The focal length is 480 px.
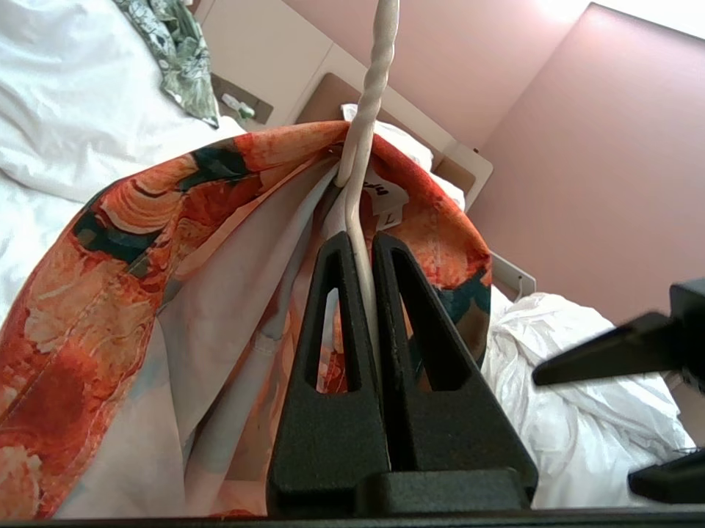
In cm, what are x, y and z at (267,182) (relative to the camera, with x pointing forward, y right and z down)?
(13.1, -2.4, -2.3)

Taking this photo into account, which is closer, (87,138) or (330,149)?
(330,149)

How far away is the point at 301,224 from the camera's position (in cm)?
13.5

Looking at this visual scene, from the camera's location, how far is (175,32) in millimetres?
959

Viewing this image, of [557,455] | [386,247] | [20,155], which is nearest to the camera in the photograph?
[386,247]

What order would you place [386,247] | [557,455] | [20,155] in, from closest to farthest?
[386,247], [20,155], [557,455]

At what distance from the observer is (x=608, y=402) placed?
4.463 feet

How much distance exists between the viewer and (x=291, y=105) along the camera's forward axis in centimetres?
211.4

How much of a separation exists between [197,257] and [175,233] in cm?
1.1

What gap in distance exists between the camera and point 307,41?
2024mm

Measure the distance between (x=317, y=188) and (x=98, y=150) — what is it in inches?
32.69

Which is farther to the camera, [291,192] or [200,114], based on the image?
[200,114]

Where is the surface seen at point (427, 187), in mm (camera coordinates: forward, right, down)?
(140, 21, -22)

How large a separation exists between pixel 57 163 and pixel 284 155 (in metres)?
0.828

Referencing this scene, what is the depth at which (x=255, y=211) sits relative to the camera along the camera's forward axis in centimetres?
13.6

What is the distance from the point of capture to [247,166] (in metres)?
0.128

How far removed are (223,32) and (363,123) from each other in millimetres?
2017

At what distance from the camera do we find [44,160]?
772 millimetres

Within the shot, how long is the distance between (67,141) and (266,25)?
1.372 meters

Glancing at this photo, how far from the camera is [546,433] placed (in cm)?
124.3

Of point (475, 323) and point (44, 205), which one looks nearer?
point (475, 323)

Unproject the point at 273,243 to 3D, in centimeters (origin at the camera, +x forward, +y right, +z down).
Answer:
(14.0, -2.4, -0.6)

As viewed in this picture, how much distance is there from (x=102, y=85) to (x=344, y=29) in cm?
156.4
